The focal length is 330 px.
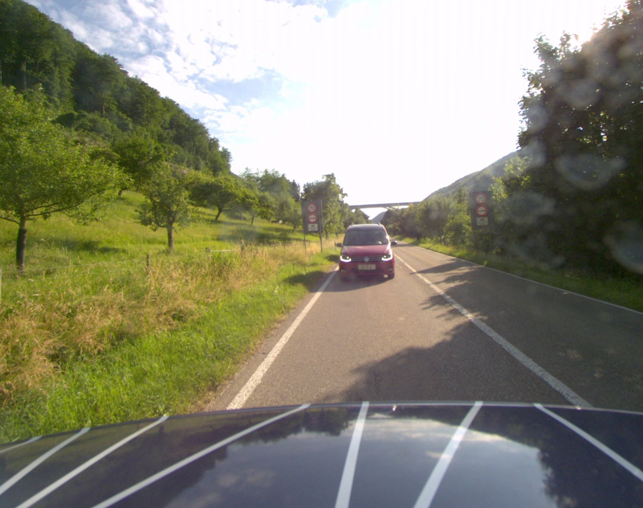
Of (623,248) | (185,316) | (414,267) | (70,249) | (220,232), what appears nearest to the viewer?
(185,316)

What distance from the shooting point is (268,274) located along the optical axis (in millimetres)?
11897

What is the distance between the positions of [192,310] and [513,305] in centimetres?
647

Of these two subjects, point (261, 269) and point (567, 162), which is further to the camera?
point (261, 269)

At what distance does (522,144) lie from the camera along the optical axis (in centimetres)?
931

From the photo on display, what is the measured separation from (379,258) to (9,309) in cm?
772

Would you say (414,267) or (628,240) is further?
(414,267)

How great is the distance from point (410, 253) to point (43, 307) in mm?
19452

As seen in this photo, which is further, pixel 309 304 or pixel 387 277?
pixel 387 277

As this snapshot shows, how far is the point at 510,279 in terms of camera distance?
10018 millimetres

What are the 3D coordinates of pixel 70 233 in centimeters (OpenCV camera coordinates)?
(-1346, -123, 2049)

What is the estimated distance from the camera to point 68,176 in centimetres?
913

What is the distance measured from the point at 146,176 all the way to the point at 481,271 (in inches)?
1490

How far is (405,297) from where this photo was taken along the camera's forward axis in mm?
8137

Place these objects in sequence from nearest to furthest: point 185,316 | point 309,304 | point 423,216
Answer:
point 185,316, point 309,304, point 423,216

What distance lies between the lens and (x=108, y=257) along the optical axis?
1701cm

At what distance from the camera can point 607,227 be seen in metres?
9.43

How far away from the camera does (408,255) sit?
69.2 ft

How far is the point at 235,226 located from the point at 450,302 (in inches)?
1443

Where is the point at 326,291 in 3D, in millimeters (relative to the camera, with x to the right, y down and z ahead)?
(252, 1039, 9489)

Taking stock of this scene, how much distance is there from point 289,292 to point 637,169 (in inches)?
366

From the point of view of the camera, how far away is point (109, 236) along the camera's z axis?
69.2 ft

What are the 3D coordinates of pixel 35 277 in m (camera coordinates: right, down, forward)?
(-7.63, 0.59, 10.38)
